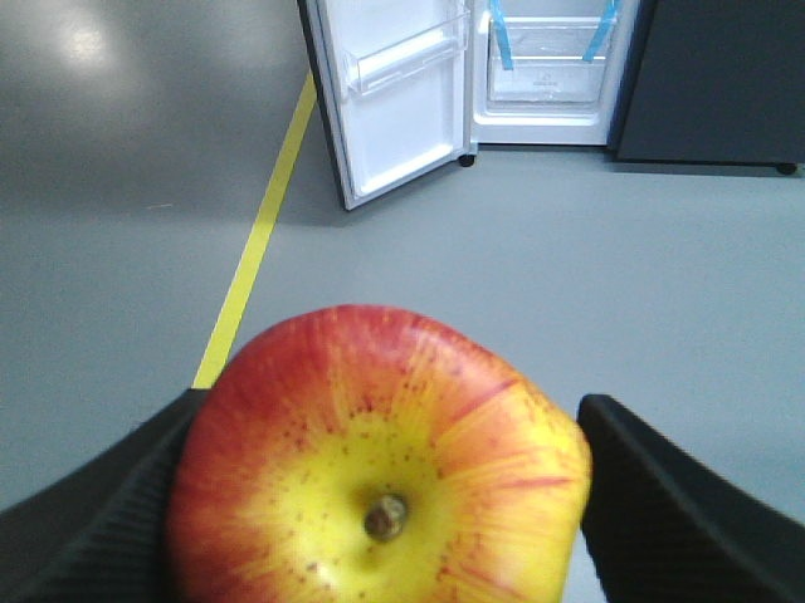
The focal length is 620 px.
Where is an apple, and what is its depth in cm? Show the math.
Location: (372, 461)
Edge pixels: (183, 454), (589, 454)
Span in pixels = 589 - 183 = 406 px
True span: about 6.6 cm
Depth = focal length * true span / span in pixels = 620 * 6.6 / 406 = 10.1 cm
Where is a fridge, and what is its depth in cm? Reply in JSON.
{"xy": [425, 81], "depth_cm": 141.7}
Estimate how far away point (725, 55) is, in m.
1.363
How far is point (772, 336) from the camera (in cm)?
130.6
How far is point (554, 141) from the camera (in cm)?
169.3
